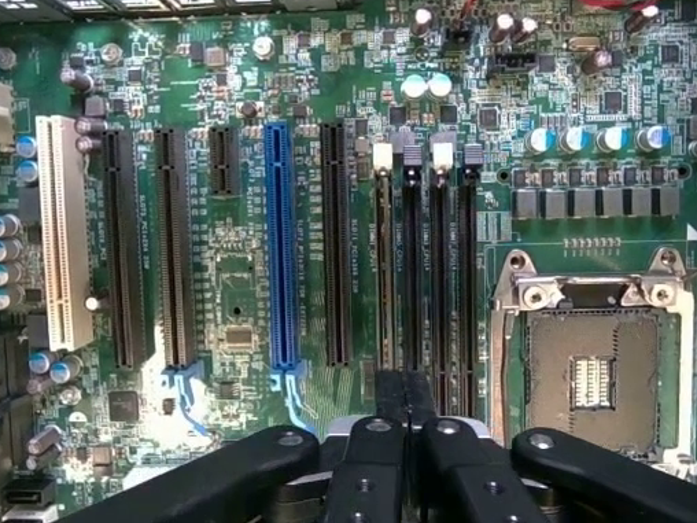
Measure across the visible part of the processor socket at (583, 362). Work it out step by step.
Physical size ≈ 7.9 cm
Edge pixels: (488, 363), (695, 361)
Size in pixels = √((695 - 488)² + (363 - 361)²) = 207 px
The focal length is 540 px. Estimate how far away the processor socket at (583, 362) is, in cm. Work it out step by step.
Distance from the camera = focal length · physical size / size in pixels = 540 · 7.9 / 207 = 20.6 cm
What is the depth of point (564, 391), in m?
0.206
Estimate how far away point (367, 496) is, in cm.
8.5
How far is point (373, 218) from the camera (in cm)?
20.7
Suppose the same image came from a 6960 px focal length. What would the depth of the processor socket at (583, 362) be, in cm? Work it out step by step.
Distance from the camera = focal length · physical size / size in pixels = 6960 · 7.9 / 207 = 265.6 cm
